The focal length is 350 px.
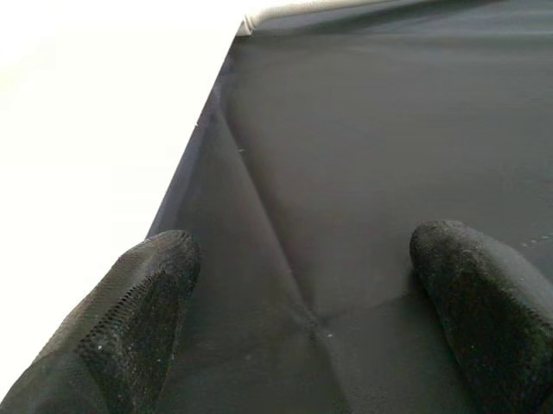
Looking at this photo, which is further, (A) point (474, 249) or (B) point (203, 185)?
(B) point (203, 185)

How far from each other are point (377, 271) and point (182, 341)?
59 millimetres

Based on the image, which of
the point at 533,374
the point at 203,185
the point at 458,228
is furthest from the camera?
the point at 203,185

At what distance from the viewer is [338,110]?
0.18 metres

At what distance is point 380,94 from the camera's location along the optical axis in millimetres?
184

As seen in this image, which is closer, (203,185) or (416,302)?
(416,302)

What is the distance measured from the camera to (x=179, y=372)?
8.8cm

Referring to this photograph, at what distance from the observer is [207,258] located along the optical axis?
113 millimetres

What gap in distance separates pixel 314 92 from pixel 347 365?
155 millimetres

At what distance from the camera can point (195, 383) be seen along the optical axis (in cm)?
8.6

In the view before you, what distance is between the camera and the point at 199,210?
13.0 cm

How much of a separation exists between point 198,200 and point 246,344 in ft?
0.20

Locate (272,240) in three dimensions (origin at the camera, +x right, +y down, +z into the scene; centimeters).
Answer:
(-0.1, 1.2, 11.4)

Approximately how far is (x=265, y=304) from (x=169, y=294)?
31mm

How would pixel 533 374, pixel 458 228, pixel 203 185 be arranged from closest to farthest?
1. pixel 533 374
2. pixel 458 228
3. pixel 203 185

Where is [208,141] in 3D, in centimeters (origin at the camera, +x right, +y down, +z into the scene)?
(-3.1, -2.8, 15.7)

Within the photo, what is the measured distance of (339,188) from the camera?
139 millimetres

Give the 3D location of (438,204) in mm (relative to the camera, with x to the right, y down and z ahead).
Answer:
(57, 1, 123)

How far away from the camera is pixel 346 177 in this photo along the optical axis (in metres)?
0.14

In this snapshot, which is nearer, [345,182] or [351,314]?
[351,314]

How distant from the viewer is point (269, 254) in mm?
110

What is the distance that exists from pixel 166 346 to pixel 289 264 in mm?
43

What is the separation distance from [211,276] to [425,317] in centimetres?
6.1
